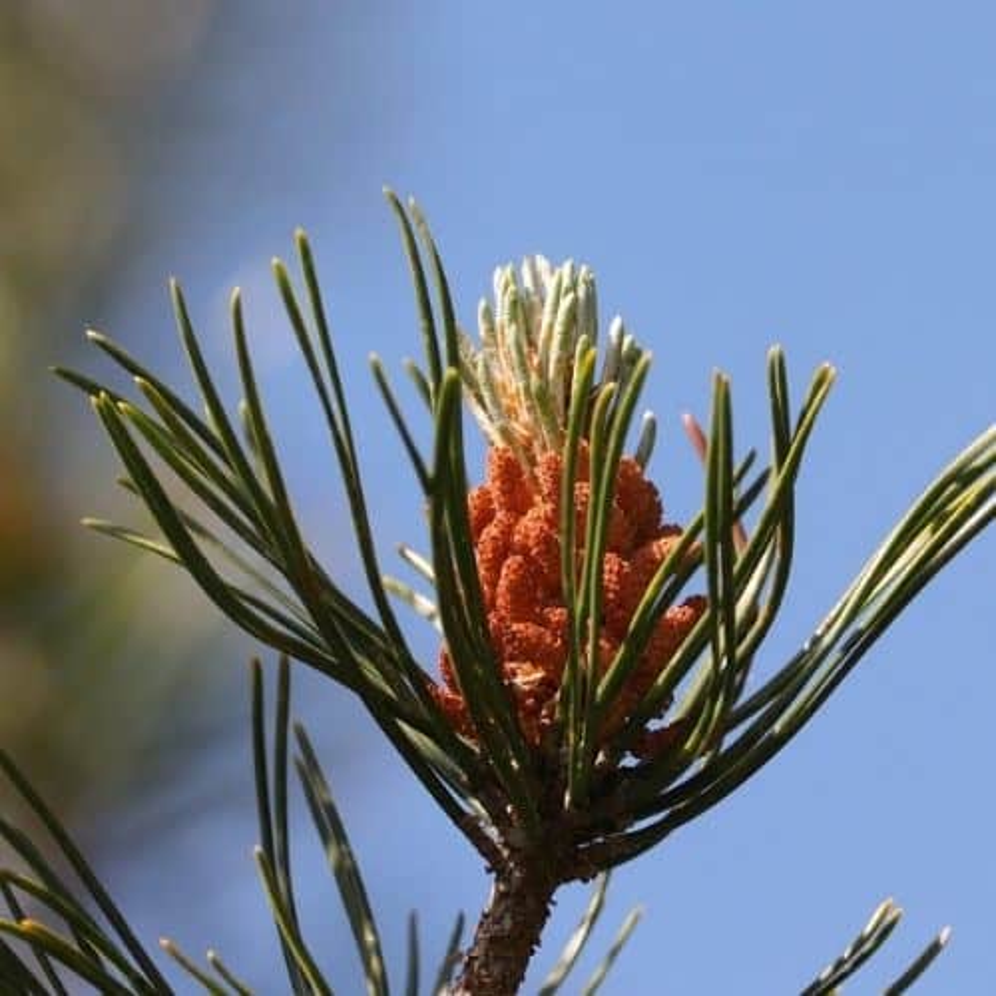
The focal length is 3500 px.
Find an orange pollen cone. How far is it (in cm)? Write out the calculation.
Pixel: (538, 586)
Endpoints: (534, 746), (582, 443)
Span in pixels = √((582 − 534)² + (746 − 443)²) = 307 px
Real span ≈ 2.8 cm
Distance = focal length × real span / span in pixels = 3500 × 2.8 / 307 = 31.9 cm
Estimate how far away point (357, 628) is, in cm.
31.8
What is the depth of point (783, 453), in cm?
30.0
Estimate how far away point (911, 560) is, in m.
0.309
